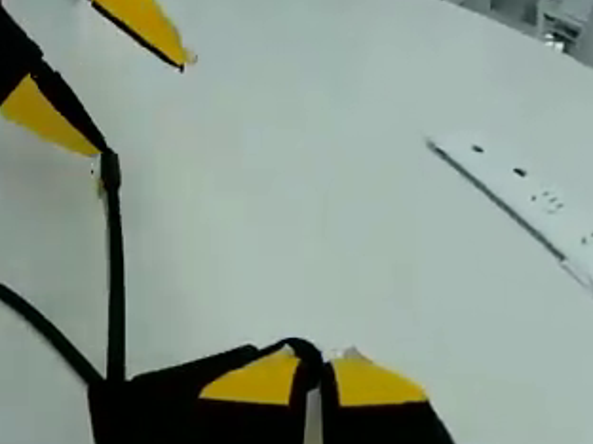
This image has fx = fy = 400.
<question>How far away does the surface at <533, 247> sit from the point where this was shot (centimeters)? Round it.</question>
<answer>roughly 18 cm</answer>
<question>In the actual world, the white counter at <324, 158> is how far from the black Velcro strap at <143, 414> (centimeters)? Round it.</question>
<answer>roughly 16 cm</answer>
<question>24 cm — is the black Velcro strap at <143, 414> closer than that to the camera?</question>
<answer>yes</answer>
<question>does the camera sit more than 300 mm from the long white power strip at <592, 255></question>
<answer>no</answer>
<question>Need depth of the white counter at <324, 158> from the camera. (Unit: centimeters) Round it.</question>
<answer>roughly 22 cm</answer>
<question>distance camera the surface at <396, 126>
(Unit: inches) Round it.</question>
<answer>roughly 10 in</answer>
